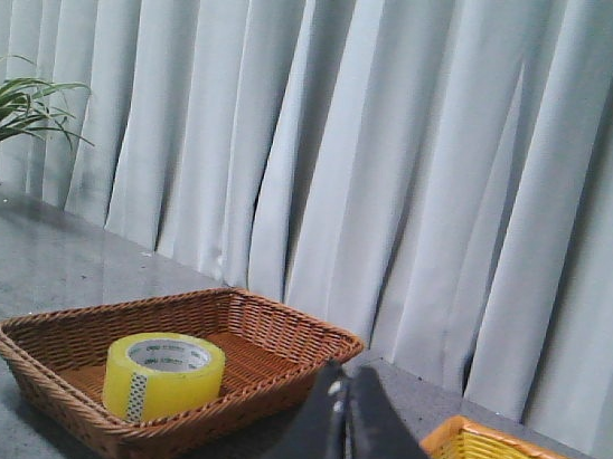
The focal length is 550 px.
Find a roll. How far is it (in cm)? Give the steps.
Location: (160, 374)
Endpoints: (105, 377), (220, 377)
Size in pixels = 220 − 105 = 115 px
True size ≈ 10.1 cm
Distance from the camera = focal length × true size / size in pixels = 550 × 10.1 / 115 = 48.3 cm
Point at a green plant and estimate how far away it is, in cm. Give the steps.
Location: (19, 108)
Endpoints: (36, 77), (37, 136)
Size in pixels = √((37 − 36)² + (136 − 77)²) = 59 px
True size ≈ 13.1 cm
Distance from the camera = focal length × true size / size in pixels = 550 × 13.1 / 59 = 122.1 cm
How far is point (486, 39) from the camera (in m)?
0.660
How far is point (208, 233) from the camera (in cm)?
100.0
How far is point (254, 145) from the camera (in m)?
0.909
